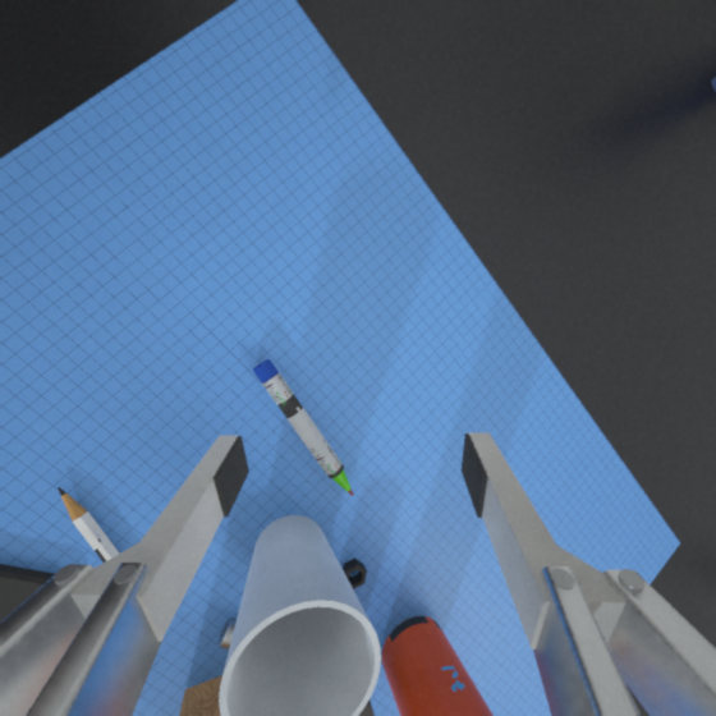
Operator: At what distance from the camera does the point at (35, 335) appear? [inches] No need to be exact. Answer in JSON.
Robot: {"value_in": 7}
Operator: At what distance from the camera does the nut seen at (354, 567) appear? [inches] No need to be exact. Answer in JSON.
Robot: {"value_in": 9}
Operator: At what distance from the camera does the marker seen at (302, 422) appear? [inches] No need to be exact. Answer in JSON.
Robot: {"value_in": 9}
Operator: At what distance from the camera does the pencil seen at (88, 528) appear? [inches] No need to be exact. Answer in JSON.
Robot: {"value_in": 8}
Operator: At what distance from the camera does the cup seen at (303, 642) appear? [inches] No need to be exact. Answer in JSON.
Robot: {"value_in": 8}
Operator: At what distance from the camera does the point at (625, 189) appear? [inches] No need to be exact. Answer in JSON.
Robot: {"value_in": 54}
